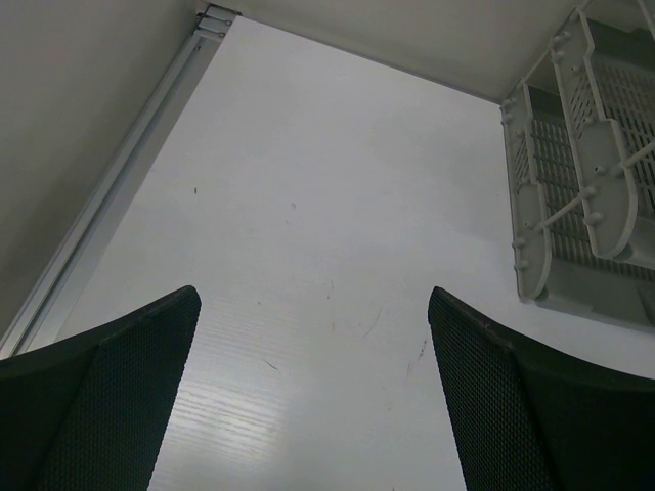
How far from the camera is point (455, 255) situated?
451 millimetres

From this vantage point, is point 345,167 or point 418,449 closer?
point 418,449

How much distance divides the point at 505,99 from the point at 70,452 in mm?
641

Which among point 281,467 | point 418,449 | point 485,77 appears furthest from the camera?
point 485,77

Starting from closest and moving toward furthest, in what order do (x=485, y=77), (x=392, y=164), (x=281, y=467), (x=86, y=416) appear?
(x=86, y=416), (x=281, y=467), (x=392, y=164), (x=485, y=77)

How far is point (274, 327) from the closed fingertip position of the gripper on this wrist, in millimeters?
231

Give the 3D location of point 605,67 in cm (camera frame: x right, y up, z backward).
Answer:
(31.4, 20.6, -45.0)

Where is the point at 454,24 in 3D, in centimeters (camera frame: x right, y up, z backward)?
(16.9, 29.9, -52.9)

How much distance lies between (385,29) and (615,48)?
11.00 inches

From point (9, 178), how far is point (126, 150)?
0.130 metres

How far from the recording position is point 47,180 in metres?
0.356

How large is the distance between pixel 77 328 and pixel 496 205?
0.468m

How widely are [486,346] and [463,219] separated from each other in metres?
0.412

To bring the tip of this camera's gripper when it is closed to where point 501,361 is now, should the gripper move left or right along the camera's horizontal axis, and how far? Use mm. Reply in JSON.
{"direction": "right", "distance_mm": 41}

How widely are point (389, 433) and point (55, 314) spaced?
303 mm

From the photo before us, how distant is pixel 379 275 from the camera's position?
0.418m

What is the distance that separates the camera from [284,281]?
39.2 centimetres

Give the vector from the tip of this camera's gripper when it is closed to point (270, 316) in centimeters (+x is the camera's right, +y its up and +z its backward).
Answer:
(-4.6, -4.6, -22.4)

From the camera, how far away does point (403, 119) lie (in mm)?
534

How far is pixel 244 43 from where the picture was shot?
0.534m

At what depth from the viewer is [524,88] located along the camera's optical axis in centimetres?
53.1

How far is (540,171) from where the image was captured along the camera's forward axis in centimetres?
48.3

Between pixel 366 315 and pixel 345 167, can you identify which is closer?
pixel 366 315

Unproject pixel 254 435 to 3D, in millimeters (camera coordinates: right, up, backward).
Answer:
(-59, -151, -325)

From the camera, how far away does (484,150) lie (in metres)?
0.540

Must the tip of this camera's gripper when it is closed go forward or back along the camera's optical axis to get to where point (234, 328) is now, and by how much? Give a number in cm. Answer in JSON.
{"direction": "forward", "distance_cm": 21.2}

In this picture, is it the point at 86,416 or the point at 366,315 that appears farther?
the point at 366,315
